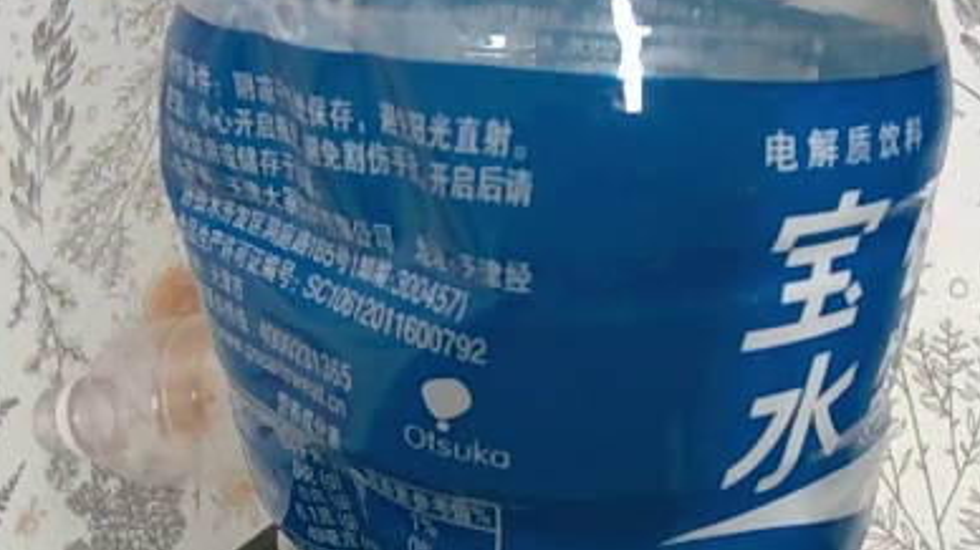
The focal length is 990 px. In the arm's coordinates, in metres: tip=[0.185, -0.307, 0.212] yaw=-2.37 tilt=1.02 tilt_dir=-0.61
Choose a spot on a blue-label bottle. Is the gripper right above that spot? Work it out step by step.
Blue-label bottle: at (556, 288)
Going straight down, the gripper lands at: (554, 515)
Offset right in the picture ≈ 0.028 m
Offset up in the picture ≈ 0.013 m
Picture right, in the arm's axes = (cos(yaw), sin(yaw)) = (cos(-2.37), sin(-2.37)) = (-0.717, -0.697)
Picture up, in the arm's axes = (-sin(yaw), cos(yaw)) = (0.697, -0.717)
Move = offset right × picture right + offset up × picture up = 0.028 × (-0.717, -0.697) + 0.013 × (0.697, -0.717) = (-0.011, -0.029) m
Target = tip + move = (0.185, -0.307) + (-0.011, -0.029) = (0.174, -0.336) m
Length of the move = √((-0.011)² + (-0.029)²) = 0.031 m
Lined up (within 0.02 m)? 0.031 ≥ 0.02, so no
